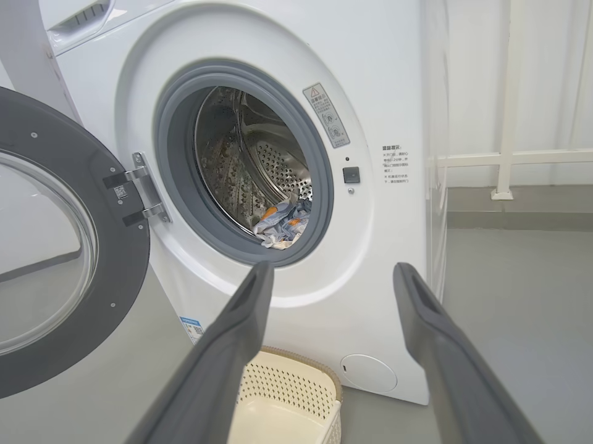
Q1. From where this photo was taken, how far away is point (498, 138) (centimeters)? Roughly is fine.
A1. Estimated at 105 cm.

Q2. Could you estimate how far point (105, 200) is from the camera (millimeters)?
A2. I'd estimate 526 mm.

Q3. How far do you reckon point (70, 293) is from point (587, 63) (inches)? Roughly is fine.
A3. I get 56 in.

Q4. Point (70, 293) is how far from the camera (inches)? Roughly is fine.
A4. About 20 in from the camera.

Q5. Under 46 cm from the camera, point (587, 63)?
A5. no

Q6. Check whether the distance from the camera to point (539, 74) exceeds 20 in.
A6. yes

